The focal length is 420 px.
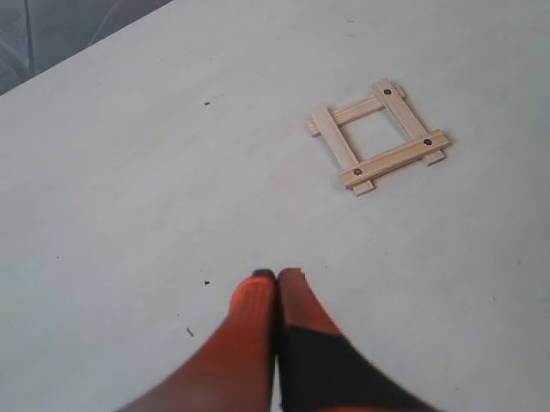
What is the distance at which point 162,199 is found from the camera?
42.2 cm

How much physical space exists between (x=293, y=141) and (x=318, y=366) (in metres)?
0.381

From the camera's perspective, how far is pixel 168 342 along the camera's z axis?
35.1 cm

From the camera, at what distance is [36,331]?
36.6cm

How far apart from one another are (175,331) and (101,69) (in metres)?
0.343

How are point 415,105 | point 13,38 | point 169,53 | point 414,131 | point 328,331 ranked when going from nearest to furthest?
point 328,331 < point 414,131 < point 415,105 < point 169,53 < point 13,38

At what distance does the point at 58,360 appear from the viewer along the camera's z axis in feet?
1.155

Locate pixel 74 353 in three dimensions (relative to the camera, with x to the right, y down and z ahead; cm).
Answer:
(-16.5, 13.8, 35.4)

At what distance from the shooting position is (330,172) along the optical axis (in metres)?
0.420

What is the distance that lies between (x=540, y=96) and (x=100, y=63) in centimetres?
50.3

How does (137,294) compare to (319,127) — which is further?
(319,127)

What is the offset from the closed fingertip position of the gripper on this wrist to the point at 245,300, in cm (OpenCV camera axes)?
(-0.8, -0.6, -2.4)

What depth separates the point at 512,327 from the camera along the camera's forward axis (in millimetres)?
330

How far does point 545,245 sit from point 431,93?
0.619 ft

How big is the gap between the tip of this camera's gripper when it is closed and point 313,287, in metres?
0.251

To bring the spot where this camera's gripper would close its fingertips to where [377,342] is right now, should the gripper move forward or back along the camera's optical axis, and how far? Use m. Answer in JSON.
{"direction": "forward", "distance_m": 0.215}

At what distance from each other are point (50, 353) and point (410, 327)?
0.971 ft

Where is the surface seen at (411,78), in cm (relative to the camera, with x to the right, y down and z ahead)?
(15.2, -12.0, 47.1)

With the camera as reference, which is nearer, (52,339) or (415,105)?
(52,339)

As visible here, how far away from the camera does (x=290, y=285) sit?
0.341ft

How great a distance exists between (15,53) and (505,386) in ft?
2.360

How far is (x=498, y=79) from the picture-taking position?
0.457 meters

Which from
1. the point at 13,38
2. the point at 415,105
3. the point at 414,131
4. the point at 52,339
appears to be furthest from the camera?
the point at 13,38

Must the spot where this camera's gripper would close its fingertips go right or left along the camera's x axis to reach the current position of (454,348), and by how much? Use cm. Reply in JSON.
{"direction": "right", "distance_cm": 13.6}

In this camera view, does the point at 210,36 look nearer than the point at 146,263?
No

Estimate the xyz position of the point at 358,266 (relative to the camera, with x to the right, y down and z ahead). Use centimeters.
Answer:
(7.4, 6.9, 36.7)

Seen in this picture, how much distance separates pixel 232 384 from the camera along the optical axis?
0.065 metres
